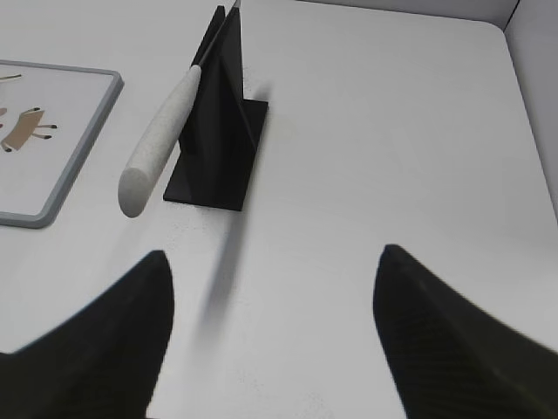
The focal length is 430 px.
3D distance between point (x=368, y=78) and point (x=68, y=400) = 21.0 inches
3D distance between point (x=116, y=233) and point (x=422, y=348) = 14.2 inches
3D distance between point (x=359, y=113) and point (x=364, y=58) = 4.2 inches
point (x=368, y=78) distance to camera = 21.5 inches
point (x=359, y=113) depth estimate = 19.9 inches
farther target (point (x=364, y=58), point (x=116, y=233)) = point (x=364, y=58)
point (x=68, y=400) distance from viewpoint = 2.4 inches
